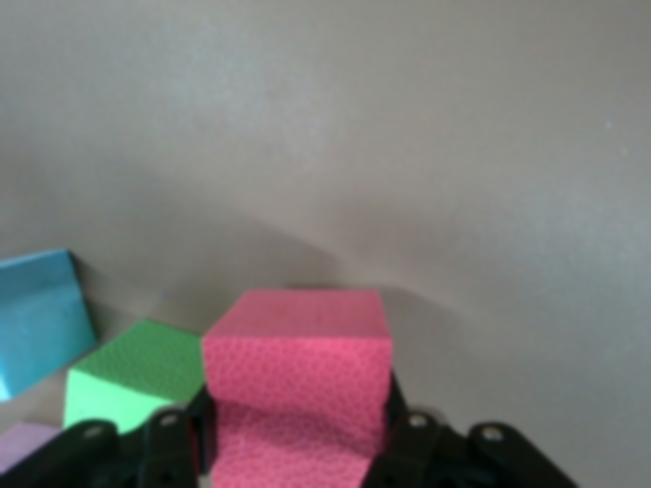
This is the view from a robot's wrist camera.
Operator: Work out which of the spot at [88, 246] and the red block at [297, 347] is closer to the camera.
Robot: That would be the red block at [297, 347].
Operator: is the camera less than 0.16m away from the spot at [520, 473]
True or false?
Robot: true
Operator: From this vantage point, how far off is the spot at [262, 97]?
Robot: Maybe 0.195m.
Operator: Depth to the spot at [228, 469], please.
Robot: 0.132m or so.
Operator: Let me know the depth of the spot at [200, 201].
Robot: Depth: 0.210m.
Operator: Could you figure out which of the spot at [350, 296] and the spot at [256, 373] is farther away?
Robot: Probably the spot at [350, 296].
